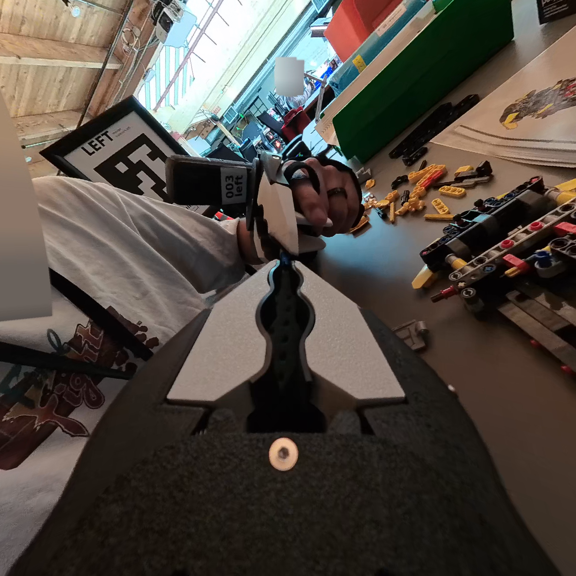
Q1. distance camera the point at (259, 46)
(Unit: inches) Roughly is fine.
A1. 186 in

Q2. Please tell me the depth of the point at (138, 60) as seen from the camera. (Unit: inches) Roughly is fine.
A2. 158 in

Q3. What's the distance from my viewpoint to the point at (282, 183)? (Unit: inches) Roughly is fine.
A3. 7 in

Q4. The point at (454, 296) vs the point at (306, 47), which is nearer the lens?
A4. The point at (454, 296)

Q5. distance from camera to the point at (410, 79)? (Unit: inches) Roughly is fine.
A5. 15 in

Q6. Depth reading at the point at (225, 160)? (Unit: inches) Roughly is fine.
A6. 10 in

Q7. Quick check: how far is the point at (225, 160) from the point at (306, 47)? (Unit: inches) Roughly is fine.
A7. 224 in

